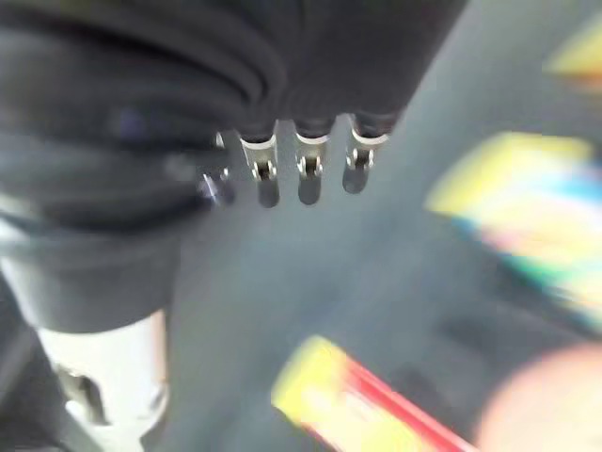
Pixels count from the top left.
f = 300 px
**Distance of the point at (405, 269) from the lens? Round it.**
0.39 m

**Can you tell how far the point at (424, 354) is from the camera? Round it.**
0.39 m

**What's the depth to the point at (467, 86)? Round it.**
0.36 m

